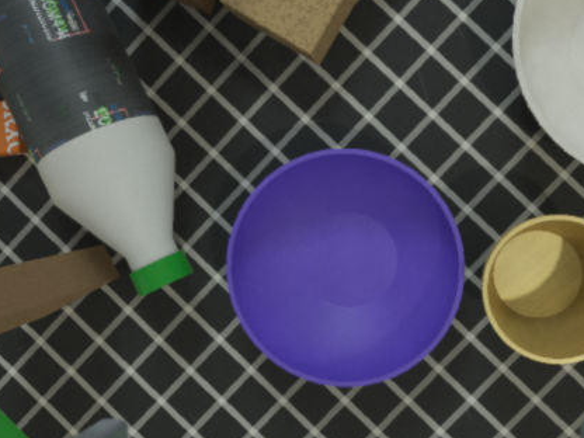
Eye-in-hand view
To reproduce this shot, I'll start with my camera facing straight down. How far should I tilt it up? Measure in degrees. 10°
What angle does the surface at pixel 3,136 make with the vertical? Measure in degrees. 90°
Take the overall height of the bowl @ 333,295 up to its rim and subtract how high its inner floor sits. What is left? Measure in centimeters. 3.7 centimetres
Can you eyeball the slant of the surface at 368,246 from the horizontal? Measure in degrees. 0°
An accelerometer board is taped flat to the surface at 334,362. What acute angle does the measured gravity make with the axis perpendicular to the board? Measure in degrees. 57°
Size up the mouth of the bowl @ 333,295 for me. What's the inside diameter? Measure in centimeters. 11.7 centimetres
